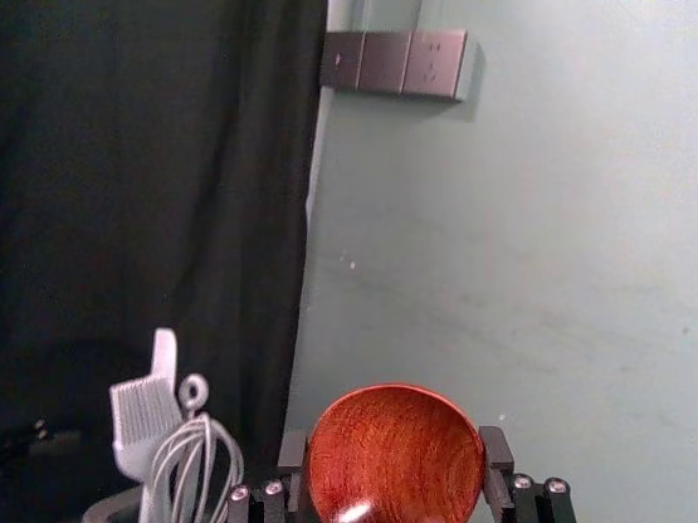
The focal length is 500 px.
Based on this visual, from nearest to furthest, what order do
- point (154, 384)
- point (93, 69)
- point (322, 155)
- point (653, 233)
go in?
1. point (154, 384)
2. point (653, 233)
3. point (93, 69)
4. point (322, 155)

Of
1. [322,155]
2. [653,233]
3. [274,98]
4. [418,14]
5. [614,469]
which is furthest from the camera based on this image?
[322,155]

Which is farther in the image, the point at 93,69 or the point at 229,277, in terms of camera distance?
the point at 229,277

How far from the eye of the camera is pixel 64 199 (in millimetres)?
716

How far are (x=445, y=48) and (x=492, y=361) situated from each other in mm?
450

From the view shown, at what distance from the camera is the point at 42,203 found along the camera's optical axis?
70.0 centimetres

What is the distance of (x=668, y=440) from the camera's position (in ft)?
1.92

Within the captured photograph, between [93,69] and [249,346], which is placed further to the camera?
[249,346]

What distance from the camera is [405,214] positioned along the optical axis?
798mm

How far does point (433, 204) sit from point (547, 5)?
30.3 centimetres

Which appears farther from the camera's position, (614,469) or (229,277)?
(229,277)

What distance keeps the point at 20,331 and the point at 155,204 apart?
27.2 centimetres

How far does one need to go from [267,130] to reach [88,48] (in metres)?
0.28

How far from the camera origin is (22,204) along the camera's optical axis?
2.242 ft

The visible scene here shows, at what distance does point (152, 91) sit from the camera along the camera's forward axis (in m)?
0.74

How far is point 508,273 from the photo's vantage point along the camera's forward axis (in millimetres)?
697

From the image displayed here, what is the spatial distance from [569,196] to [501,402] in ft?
1.02

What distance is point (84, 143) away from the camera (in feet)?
2.33

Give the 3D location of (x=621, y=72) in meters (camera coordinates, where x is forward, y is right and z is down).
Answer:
(0.582, 0.326, -0.226)

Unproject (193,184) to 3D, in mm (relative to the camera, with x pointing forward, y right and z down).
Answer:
(820, -256, -127)

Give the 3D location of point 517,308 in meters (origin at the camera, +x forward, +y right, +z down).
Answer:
(0.693, 0.238, 0.067)

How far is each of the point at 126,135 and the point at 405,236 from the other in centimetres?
45.1

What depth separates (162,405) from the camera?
0.890ft
